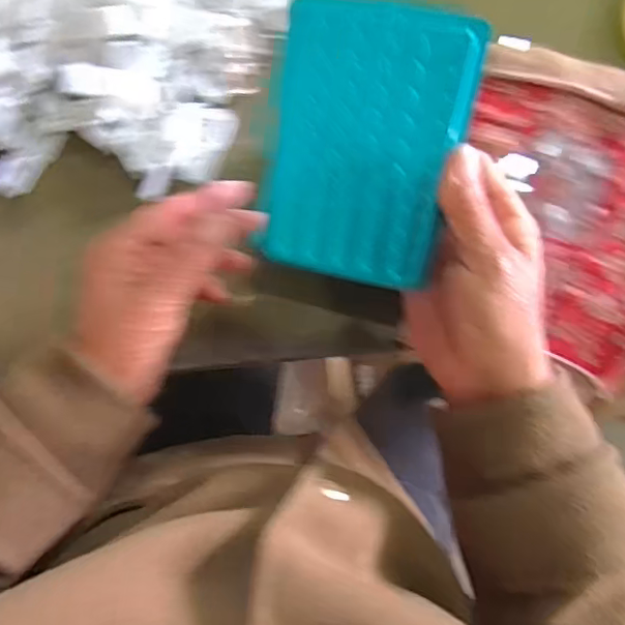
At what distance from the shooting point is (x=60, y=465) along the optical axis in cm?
28.6

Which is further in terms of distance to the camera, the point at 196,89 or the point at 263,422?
the point at 263,422

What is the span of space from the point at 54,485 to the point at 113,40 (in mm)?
307

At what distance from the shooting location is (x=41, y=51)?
420 mm

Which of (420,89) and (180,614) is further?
(420,89)

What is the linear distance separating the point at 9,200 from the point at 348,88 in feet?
0.922

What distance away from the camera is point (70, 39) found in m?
0.428

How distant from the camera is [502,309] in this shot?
27.3 centimetres

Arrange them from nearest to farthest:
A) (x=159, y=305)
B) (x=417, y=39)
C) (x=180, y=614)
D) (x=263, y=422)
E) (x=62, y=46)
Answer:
(x=180, y=614), (x=417, y=39), (x=159, y=305), (x=62, y=46), (x=263, y=422)

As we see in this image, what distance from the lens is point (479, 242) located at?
0.901ft

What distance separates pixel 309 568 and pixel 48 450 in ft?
0.484

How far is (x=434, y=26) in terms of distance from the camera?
0.872 ft

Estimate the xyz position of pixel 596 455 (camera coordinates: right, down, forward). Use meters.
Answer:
(0.141, 0.071, 0.284)

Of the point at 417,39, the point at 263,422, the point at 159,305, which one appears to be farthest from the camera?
the point at 263,422

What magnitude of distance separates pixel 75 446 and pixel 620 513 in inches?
10.81

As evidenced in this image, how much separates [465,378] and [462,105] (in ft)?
0.426

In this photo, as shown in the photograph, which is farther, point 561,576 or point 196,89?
point 196,89

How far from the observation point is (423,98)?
277 mm

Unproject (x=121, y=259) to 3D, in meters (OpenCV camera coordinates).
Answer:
(-0.103, -0.028, 0.311)

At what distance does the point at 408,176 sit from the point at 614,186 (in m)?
0.215

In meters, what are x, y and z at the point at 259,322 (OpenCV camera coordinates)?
(-0.039, 0.008, 0.418)

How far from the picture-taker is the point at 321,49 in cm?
28.1

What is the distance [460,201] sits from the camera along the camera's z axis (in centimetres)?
28.1
